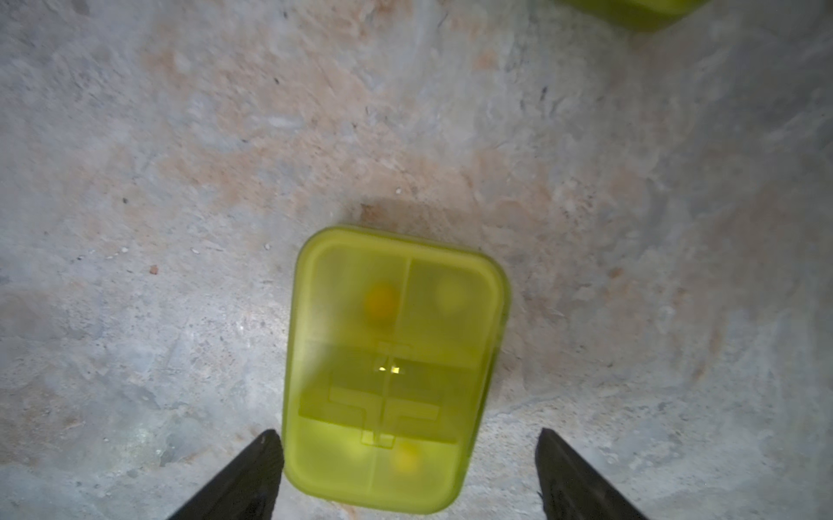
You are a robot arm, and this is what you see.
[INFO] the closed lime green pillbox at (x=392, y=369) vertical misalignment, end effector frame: up 0.6 inches
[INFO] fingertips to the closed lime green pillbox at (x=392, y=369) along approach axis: 0.5 inches
